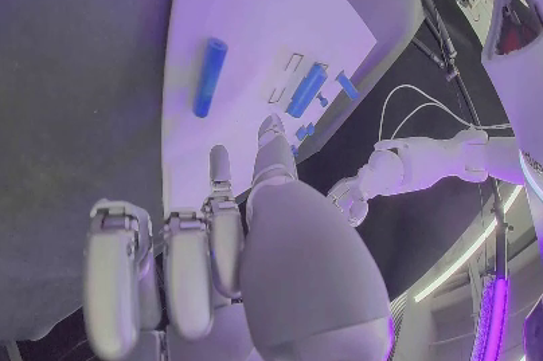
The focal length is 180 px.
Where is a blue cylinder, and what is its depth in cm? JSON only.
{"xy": [215, 50], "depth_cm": 9.8}
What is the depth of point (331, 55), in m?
0.214
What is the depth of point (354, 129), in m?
0.711
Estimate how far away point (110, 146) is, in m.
0.108
